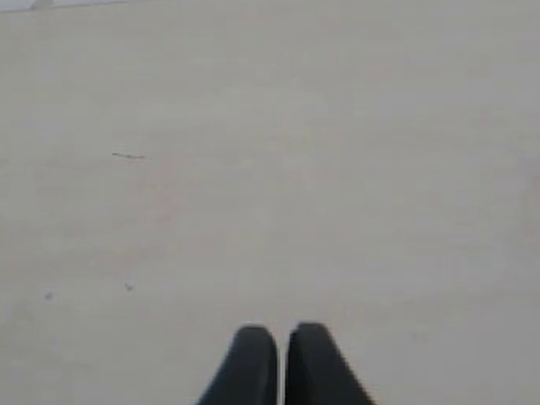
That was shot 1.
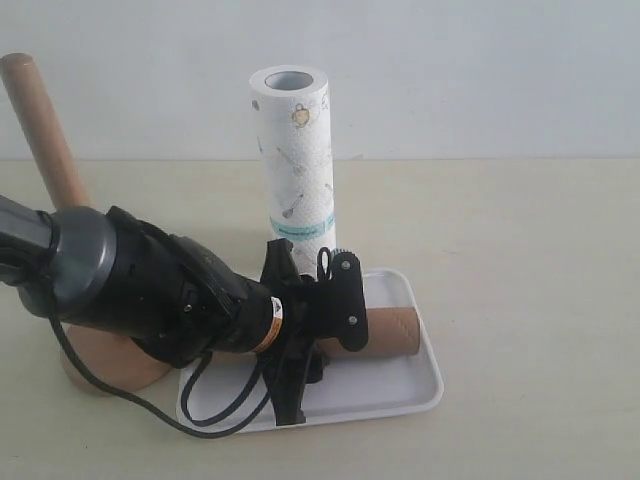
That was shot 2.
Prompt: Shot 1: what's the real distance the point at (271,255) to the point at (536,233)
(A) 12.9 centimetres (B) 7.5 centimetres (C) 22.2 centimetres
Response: A

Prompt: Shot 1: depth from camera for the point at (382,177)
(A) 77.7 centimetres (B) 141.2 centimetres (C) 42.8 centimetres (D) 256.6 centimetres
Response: C

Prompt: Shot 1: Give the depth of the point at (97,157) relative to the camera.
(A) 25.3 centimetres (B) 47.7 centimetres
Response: B

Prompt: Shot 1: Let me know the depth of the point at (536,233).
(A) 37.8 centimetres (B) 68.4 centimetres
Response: A

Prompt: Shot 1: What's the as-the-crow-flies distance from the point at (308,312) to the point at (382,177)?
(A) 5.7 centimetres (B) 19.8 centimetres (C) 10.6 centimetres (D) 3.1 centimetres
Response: C

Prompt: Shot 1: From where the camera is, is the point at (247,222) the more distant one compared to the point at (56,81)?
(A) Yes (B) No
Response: B

